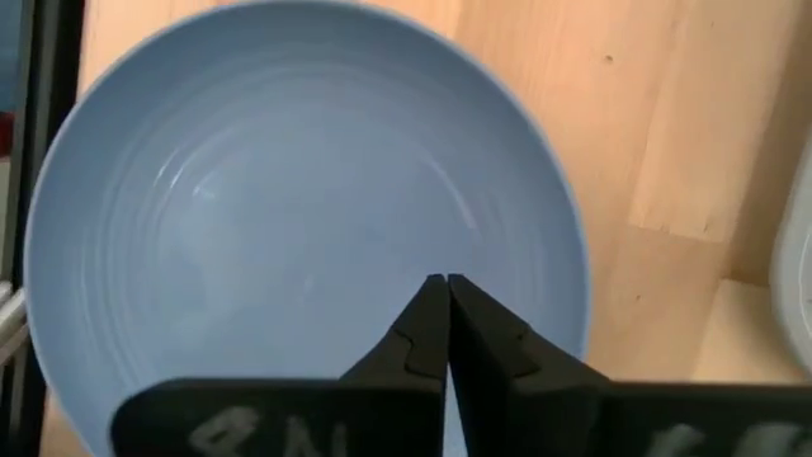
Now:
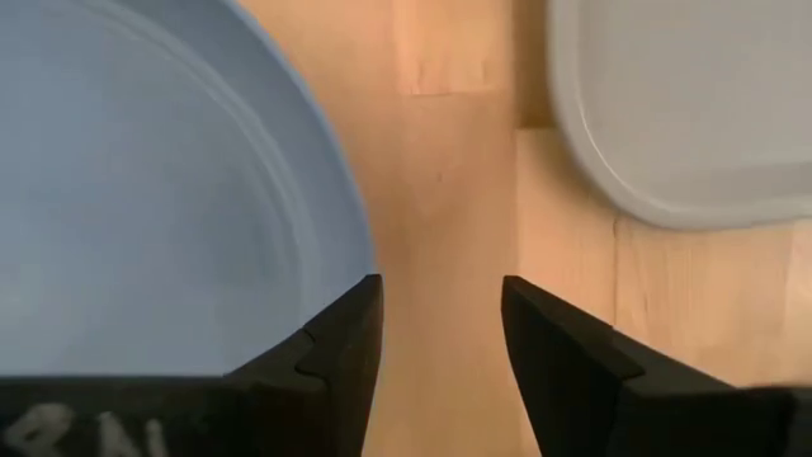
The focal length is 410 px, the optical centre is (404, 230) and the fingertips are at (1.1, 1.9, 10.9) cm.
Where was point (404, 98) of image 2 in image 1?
[629, 227]
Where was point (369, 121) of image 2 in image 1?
[595, 238]
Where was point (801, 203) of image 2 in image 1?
out of view
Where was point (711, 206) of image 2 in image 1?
out of view
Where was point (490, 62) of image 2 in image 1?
[714, 219]
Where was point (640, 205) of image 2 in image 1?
out of view
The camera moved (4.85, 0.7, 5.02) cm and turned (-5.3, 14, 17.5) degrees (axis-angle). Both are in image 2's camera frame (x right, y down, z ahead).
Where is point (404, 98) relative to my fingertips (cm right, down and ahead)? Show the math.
Match in image 1: (629, 227)
Lens distortion: small
With the camera's turn undone = (629, 227) rotated by (5.3, -14, -17.5) degrees = (500, 144)
Disparity in x = 500 - 404 = 96 px
Pixels from centre = 500 - 404 = 96 px
Depth = (focal length × move right - pixels from centre × move ahead) / disparity = (410 × 4.85 - 96 × 5.02) / 96 = (1988.5 - 481.92) / 96 = 1506.58 / 96 = 15.7 cm
Right of the camera = (x - centre x) × depth / focal length = (404 - 404) × 15.7 / 410 = 0.0 cm
Down from the camera = (y - centre y) × depth / focal length = (98 - 230) × 15.7 / 410 = -5.1 cm
Offset = (right, down, depth) - fingertips = (0.0, -5.1, 15.7) - (1.1, 1.9, 10.9) = (-1.1, -7.0, 4.8) cm
Between the fingers? no
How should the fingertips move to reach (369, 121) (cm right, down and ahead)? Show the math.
Match in image 1: (595, 238)
Lens distortion: small
With the camera's turn undone = (595, 238) rotated by (5.3, -14, -17.5) degrees = (474, 162)
Disparity in x = 474 - 369 = 105 px
Pixels from centre = 474 - 404 = 70 px
Depth = (focal length × move right - pixels from centre × move ahead) / disparity = (410 × 4.85 - 70 × 5.02) / 105 = (1988.5 - 351.4) / 105 = 1637.1 / 105 = 15.6 cm
Right of the camera = (x - centre x) × depth / focal length = (369 - 404) × 15.6 / 410 = -1.3 cm
Down from the camera = (y - centre y) × depth / focal length = (121 - 230) × 15.6 / 410 = -4.1 cm
Offset = (right, down, depth) - fingertips = (-1.3, -4.1, 15.6) - (1.1, 1.9, 10.9) = (-2.4, -6.0, 4.7) cm
Between the fingers? no
